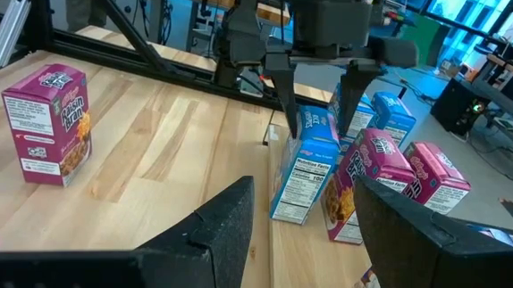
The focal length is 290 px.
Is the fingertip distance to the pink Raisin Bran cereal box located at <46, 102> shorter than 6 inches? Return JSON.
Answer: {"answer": false}
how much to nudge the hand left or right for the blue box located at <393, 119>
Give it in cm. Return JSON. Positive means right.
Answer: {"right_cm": 14.5}
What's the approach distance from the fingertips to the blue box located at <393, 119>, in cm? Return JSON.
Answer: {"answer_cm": 29.8}
